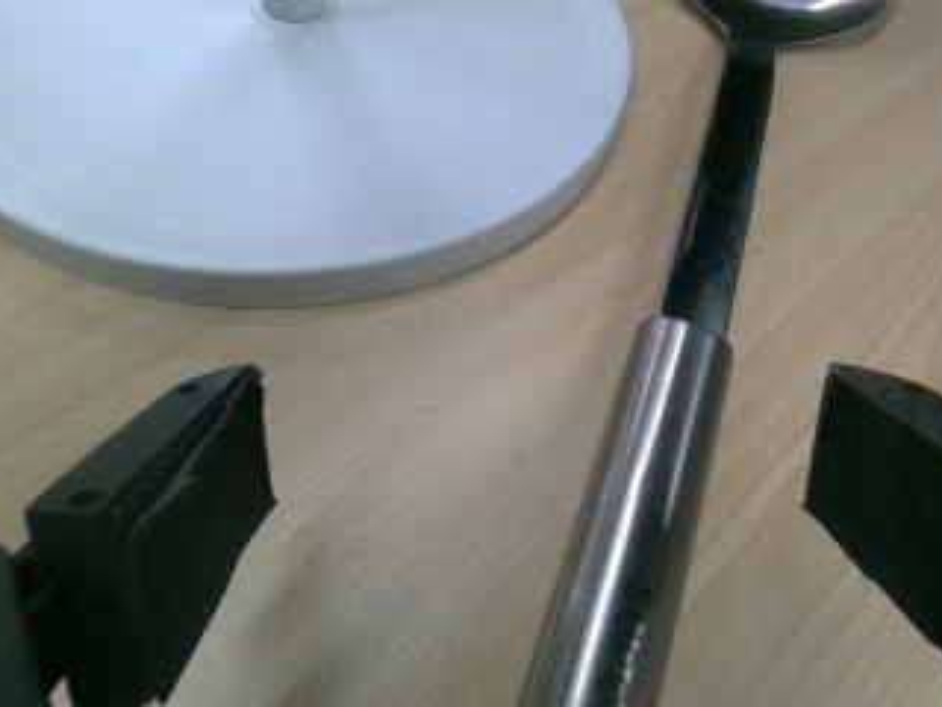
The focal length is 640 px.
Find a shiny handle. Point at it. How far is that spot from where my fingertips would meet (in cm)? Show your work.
Where the fingertips would meet: at (528, 396), depth ≈ 11.4 cm
Shiny handle: at (601, 655), depth ≈ 11.1 cm
Forward = object depth - fingertip depth = 11.1 - 11.4 = -0.3 cm
Right of the fingertips ≈ 1.3 cm
Down from the fingertips ≈ 4.5 cm
Straight-line distance = √(forward² + right² + down²) = √((-0.3)² + 1.3² + 4.5²) = 4.7 cm
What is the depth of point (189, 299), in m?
0.148
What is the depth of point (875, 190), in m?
0.195
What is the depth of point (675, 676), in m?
0.119
